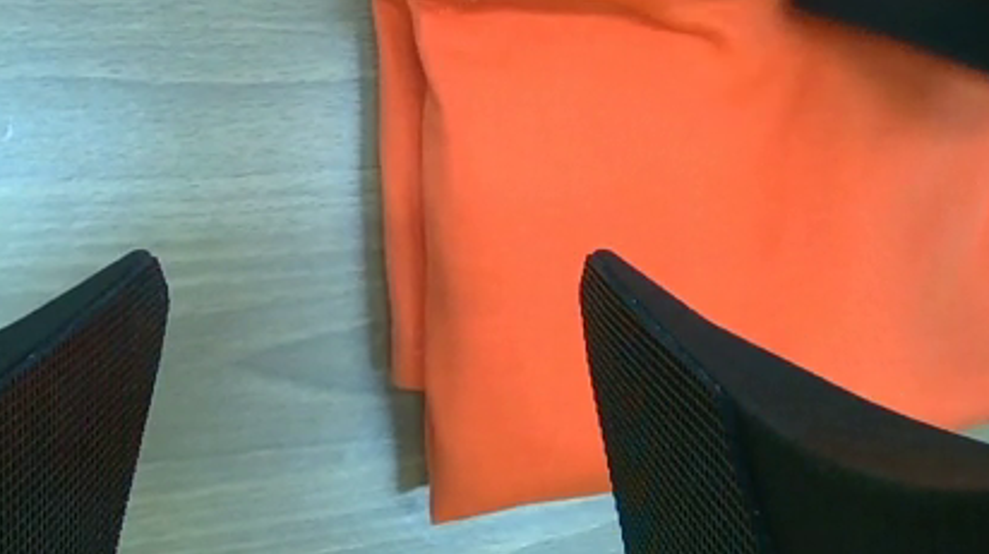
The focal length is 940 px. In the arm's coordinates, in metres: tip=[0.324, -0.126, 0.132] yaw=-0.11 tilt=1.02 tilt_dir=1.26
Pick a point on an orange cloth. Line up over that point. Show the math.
Orange cloth: pixel (606, 75)
Where the gripper would land: (254, 259)
Offset right in the picture ≈ 0.098 m
Offset up in the picture ≈ 0.053 m
Picture right, in the arm's axes = (cos(yaw), sin(yaw)) = (cos(-0.11), sin(-0.11)) = (0.994, -0.110)
Picture up, in the arm's axes = (-sin(yaw), cos(yaw)) = (0.110, 0.994)
Move = offset right × picture right + offset up × picture up = 0.098 × (0.994, -0.110) + 0.053 × (0.110, 0.994) = (0.103, 0.042) m
Target = tip + move = (0.324, -0.126) + (0.103, 0.042) = (0.427, -0.084) m
Distance to move = √(0.103² + 0.042²) = 0.111 m
Lined up before moving (within 0.02 m)? 0.111 ≥ 0.02, so no
